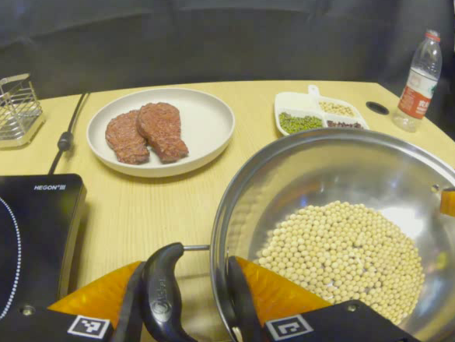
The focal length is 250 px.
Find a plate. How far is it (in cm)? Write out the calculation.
Position in the image: (207, 126)
Edges: (86, 132), (232, 132)
Size in pixels = 232 - 86 = 146 px
Real size ~ 22.3 cm
Depth = focal length * real size / size in pixels = 250 * 22.3 / 146 = 38.2 cm
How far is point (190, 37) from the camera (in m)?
0.515
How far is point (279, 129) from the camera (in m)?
0.359
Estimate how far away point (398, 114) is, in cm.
37.2
